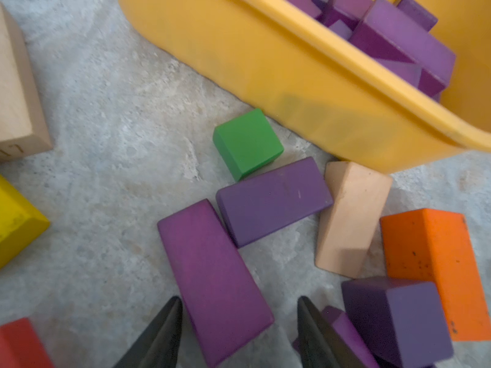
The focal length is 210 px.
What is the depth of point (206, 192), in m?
0.116
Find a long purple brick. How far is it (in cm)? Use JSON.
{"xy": [227, 308], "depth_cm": 8.7}
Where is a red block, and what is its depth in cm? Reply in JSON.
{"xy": [10, 348], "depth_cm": 7.2}
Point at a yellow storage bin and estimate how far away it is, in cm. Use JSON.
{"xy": [270, 55], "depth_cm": 9.1}
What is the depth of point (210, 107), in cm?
13.1
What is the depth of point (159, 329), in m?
0.072
